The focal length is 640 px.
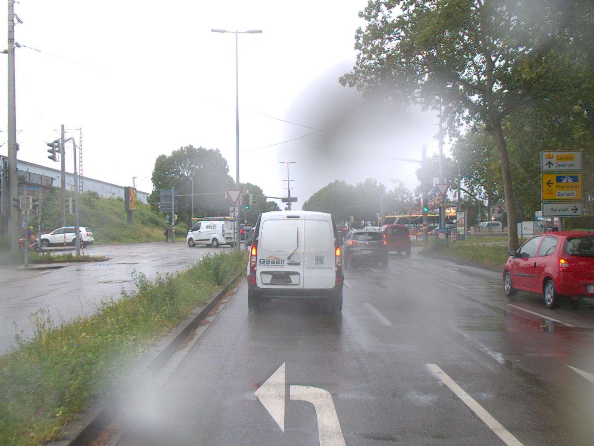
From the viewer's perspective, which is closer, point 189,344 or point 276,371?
point 189,344

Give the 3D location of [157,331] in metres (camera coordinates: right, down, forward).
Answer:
(-1.58, 1.16, 7.29)

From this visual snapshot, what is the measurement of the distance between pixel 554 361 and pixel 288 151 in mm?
5429

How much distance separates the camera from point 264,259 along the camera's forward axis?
435 inches

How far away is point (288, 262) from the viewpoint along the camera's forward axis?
36.3ft

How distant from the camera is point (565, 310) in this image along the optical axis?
12229 mm

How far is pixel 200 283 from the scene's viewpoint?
13673mm

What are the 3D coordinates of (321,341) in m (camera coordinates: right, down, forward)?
(0.42, 1.92, 11.00)

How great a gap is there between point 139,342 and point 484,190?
1915 cm

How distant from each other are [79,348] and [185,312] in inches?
146

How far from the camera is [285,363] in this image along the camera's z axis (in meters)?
10.9

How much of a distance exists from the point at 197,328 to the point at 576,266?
7.14 m

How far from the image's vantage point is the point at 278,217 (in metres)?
11.1

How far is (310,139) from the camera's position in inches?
435

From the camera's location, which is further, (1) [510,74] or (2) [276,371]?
(1) [510,74]

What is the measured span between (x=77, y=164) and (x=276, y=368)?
26.4 meters

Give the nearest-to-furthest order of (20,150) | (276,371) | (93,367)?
(93,367)
(276,371)
(20,150)

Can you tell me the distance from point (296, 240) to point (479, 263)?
16.6 meters

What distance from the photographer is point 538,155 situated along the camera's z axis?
23.2 m

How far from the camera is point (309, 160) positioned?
11.1 m

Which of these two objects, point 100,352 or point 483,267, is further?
point 483,267

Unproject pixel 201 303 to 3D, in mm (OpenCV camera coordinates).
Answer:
(-1674, 1341, 11322)

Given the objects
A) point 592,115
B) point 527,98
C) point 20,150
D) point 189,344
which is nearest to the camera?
point 189,344
